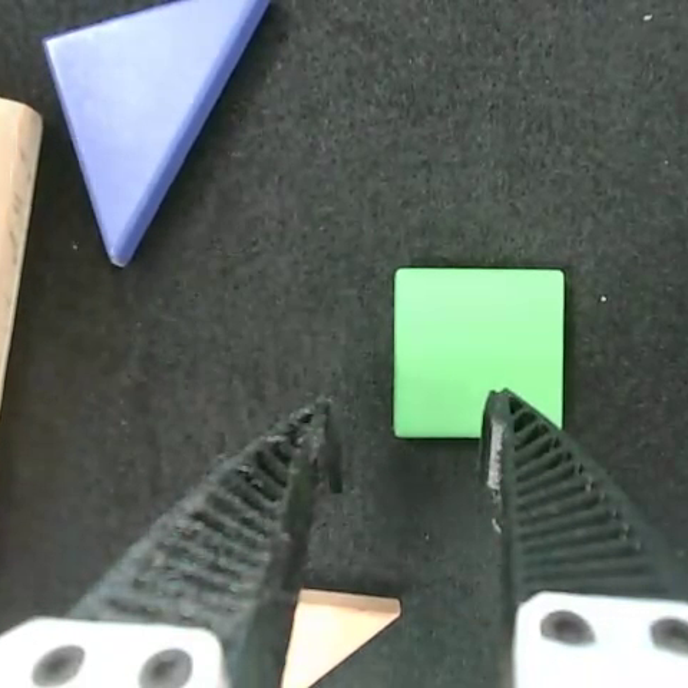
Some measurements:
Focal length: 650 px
Operator: If a spotlight sweeping sideways lit the tan triangle at pixel x=334, y=622 first and then the green square, which way was it moving, left or right?
(1) left
(2) right
Robot: (2) right
Operator: If a wiper moved leftward across the whole photo, which would it pass later, the tan triangle at pixel x=334, y=622 or the green square?
(1) the tan triangle
(2) the green square
Robot: (1) the tan triangle
Operator: After mirroring the image left-to-right, which would appear higher, the tan triangle at pixel x=334, y=622 or the green square?
(1) the green square
(2) the tan triangle
Robot: (1) the green square
